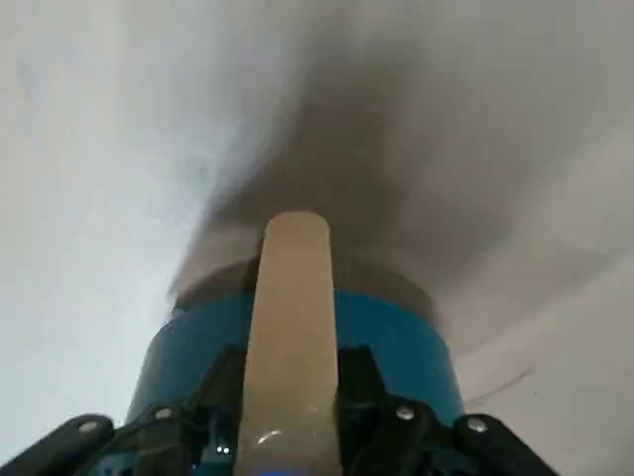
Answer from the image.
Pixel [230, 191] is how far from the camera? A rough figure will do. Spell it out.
twenty-one centimetres
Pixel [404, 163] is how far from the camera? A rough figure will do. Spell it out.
twenty centimetres
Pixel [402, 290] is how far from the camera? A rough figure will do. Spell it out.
twenty-seven centimetres
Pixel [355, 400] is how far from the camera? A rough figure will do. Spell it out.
eleven centimetres
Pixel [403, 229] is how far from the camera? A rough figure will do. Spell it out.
twenty-three centimetres
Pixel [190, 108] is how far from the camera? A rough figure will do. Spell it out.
eighteen centimetres
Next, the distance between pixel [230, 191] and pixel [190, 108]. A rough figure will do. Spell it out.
five centimetres
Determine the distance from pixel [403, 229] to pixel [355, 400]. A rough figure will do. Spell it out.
fourteen centimetres
